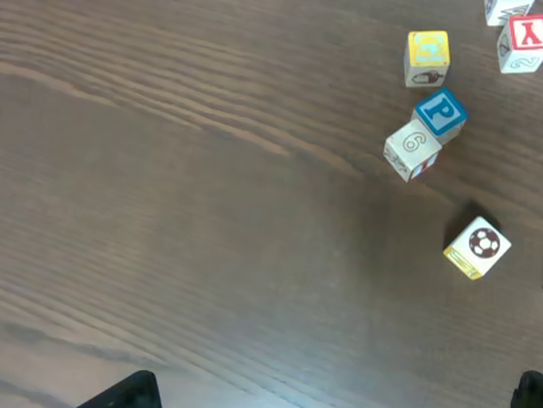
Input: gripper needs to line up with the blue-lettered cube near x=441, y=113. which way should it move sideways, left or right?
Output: Right.
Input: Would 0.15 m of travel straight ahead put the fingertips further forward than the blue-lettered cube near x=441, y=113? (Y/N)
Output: N.
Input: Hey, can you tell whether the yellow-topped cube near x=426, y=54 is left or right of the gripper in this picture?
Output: Right.
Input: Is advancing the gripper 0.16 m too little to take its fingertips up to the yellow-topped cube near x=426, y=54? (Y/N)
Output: Y.
